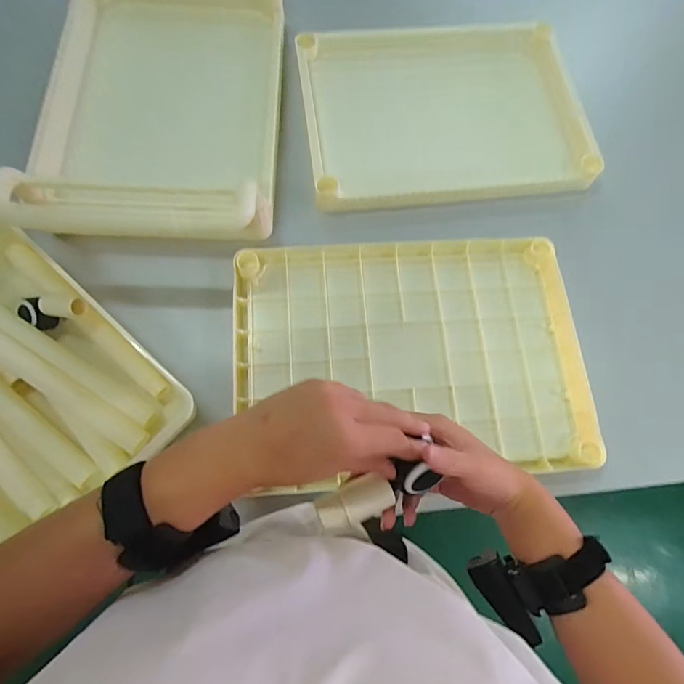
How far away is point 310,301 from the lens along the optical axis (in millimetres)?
617

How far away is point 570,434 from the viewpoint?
0.571 m

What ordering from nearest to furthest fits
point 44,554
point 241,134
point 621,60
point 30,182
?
point 44,554, point 30,182, point 241,134, point 621,60

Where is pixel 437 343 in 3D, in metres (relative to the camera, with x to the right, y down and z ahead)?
(0.134, 0.002, 0.603)

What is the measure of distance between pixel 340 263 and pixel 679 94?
0.665 meters

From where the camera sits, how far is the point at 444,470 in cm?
30.8

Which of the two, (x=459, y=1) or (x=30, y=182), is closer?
(x=30, y=182)

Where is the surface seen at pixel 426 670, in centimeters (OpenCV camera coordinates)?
(3.7, 14.2, 18.6)

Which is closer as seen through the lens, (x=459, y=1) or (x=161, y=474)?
(x=161, y=474)

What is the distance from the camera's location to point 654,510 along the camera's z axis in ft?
4.128

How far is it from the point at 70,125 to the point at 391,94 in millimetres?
514

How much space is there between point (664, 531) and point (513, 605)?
4.140 feet

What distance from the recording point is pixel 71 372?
1.883ft

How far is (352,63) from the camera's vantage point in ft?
2.483

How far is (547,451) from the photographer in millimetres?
565

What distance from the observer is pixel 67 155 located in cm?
62.1

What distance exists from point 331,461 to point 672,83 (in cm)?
90.3

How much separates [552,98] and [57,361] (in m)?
0.882

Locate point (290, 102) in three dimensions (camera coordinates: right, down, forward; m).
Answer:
(-0.092, -0.423, 0.757)

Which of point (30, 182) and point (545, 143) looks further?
point (545, 143)

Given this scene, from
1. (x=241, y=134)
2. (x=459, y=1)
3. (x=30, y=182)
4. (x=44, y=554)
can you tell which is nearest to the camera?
(x=44, y=554)

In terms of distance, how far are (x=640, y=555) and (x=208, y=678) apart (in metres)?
1.502

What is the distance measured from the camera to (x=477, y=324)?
24.11 inches
